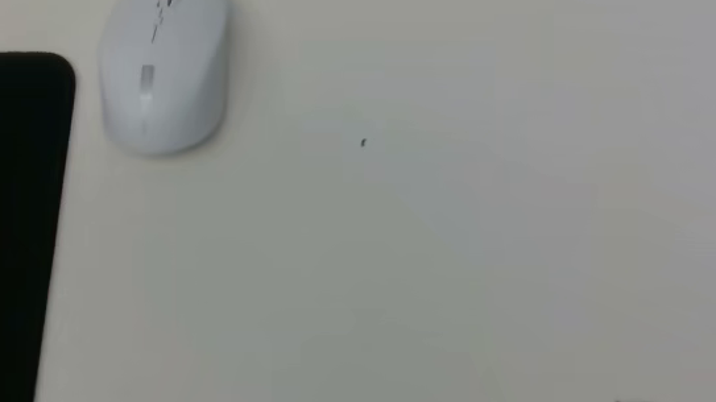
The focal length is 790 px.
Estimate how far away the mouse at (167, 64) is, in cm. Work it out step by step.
Real size ≈ 6.2 cm
Opposite edges: (98, 61), (228, 67)
Apparent size = √((228 - 98)² + (67 - 61)²) = 130 px
Distance = focal length · real size / apparent size = 790 · 6.2 / 130 = 37.7 cm
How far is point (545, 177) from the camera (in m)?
0.34
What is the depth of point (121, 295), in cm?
33.5
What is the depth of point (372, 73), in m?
0.36
